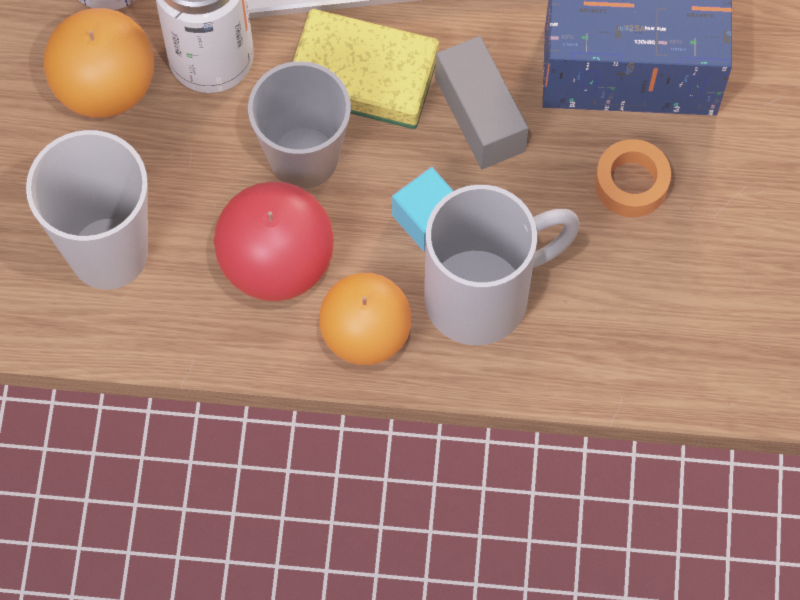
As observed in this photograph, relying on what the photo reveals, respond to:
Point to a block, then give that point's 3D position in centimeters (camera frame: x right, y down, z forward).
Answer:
(419, 204), at (1.3, -6.4, 146.0)

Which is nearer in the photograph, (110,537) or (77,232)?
(77,232)

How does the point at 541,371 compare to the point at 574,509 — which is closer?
the point at 541,371

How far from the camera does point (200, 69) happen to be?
4.887 feet

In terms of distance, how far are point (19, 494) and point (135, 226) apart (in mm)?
964

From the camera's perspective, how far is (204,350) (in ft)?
4.788

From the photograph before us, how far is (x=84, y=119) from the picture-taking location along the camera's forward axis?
152.1 cm

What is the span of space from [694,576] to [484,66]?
0.921 m

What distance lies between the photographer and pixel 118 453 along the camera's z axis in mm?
2306

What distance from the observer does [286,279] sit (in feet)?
4.659

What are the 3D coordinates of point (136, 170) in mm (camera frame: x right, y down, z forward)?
(-169, -83, 1399)

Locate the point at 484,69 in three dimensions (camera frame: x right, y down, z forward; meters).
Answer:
(0.058, -0.158, 1.491)

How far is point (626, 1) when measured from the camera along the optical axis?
1.470m

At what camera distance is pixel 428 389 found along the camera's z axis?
1450mm

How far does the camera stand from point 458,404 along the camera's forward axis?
144.6 centimetres

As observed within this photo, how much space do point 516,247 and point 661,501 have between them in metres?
0.903

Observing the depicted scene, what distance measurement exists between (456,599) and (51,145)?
0.993 m

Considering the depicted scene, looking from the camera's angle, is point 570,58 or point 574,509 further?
point 574,509
